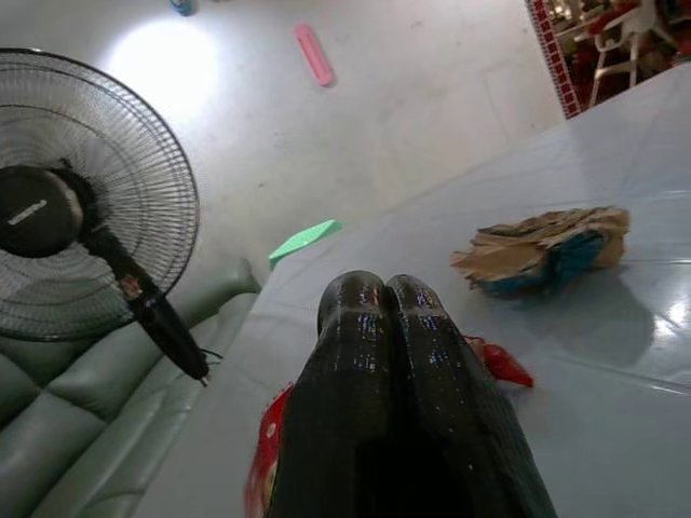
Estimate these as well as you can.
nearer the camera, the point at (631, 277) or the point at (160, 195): The point at (631, 277).
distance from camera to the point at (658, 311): 24.9 cm.
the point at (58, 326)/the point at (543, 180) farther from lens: The point at (58, 326).
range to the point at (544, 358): 26.0 cm.
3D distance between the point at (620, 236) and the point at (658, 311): 5.8 cm.
